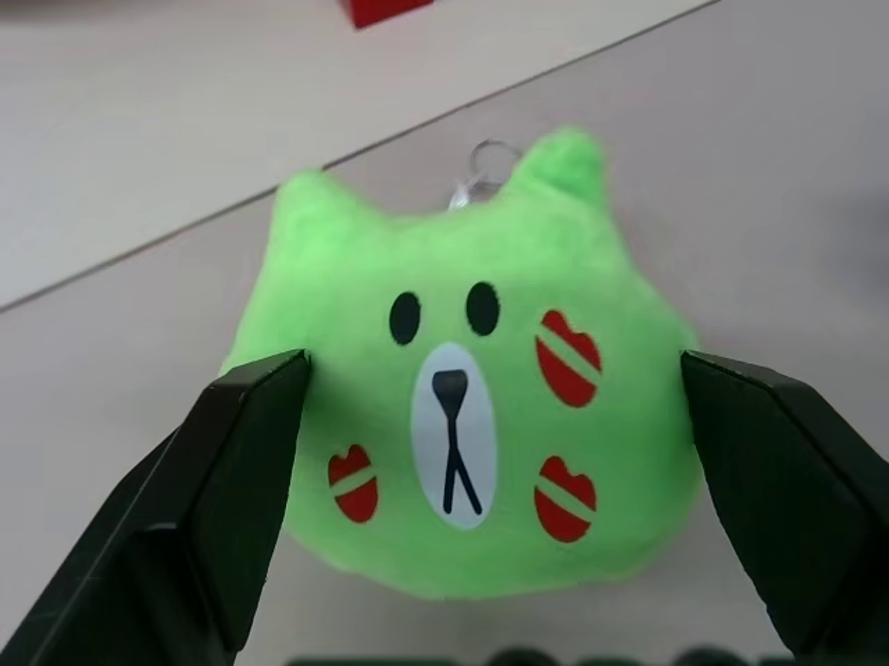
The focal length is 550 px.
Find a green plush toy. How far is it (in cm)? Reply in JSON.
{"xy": [495, 447], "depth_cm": 9.3}
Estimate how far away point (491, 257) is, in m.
0.100
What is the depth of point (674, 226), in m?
0.162
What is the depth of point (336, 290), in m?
0.106
